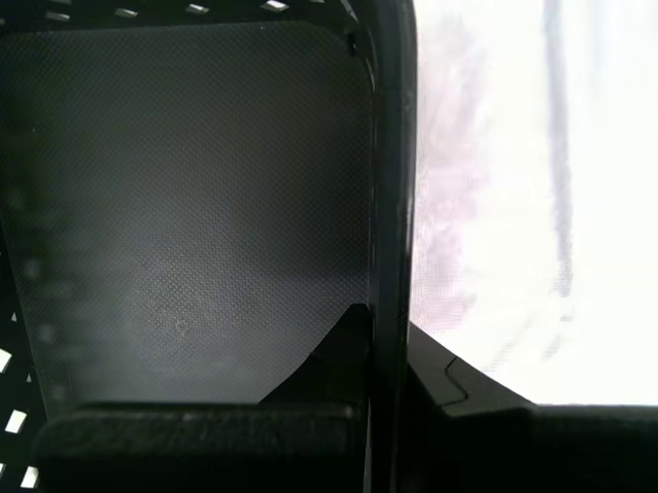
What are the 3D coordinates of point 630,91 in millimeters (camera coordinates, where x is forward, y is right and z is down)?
(204, 157, -81)

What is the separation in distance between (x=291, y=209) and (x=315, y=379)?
11.5 centimetres

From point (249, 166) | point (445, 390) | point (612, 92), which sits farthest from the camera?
point (612, 92)

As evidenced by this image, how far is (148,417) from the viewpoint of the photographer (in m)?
0.04

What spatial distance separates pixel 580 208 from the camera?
211 mm

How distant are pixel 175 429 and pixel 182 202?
15.5 centimetres

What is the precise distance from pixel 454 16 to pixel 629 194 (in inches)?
5.20

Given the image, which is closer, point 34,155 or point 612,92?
point 34,155

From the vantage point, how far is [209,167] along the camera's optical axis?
17.3cm

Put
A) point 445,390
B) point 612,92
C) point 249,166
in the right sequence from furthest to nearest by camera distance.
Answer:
point 612,92, point 249,166, point 445,390

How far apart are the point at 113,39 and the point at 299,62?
0.08 meters

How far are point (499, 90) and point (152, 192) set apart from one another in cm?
18.1

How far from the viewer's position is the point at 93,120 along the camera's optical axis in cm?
17.4

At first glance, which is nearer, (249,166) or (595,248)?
(249,166)

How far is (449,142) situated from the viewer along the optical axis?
214mm

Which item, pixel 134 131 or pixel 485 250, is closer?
pixel 134 131

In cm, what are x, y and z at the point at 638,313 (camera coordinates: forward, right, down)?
(21.4, 17.0, 3.7)

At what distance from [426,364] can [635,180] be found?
207 millimetres

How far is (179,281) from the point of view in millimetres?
186

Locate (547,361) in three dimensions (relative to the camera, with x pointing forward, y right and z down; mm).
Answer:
(221, 123, 65)

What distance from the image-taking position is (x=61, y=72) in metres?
0.17

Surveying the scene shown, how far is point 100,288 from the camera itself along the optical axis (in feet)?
0.62

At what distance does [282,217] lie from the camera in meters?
0.17
